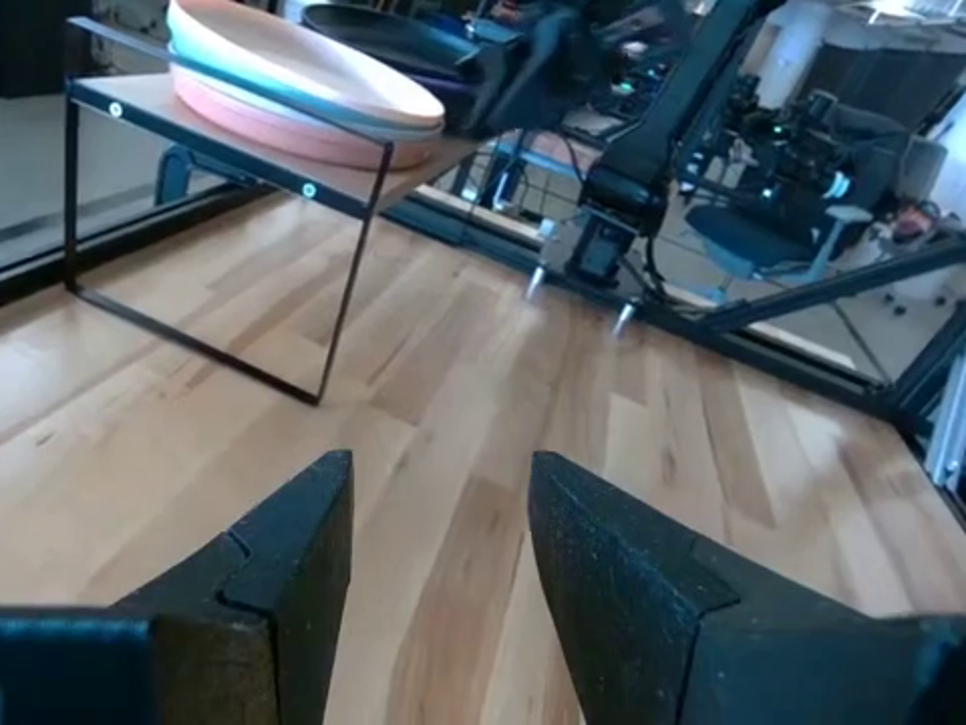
Relative to the gripper, where exactly is the peach-pink plate at column 232, row 37: left/right, above/below, ahead/behind (mm)?
Answer:
Estimate: 94 millimeters to the left, 102 millimeters up and 282 millimeters forward.
